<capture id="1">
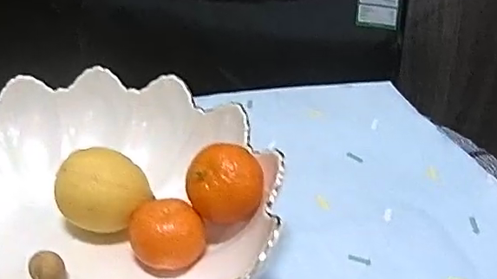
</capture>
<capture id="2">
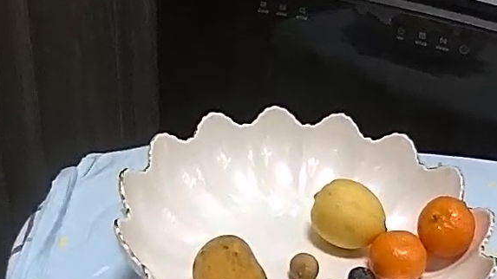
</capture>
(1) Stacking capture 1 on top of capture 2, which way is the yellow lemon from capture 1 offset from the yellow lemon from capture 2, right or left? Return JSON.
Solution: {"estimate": "left"}
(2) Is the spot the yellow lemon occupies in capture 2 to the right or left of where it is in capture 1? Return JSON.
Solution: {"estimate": "right"}
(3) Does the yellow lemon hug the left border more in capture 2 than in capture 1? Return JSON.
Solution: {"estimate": "no"}
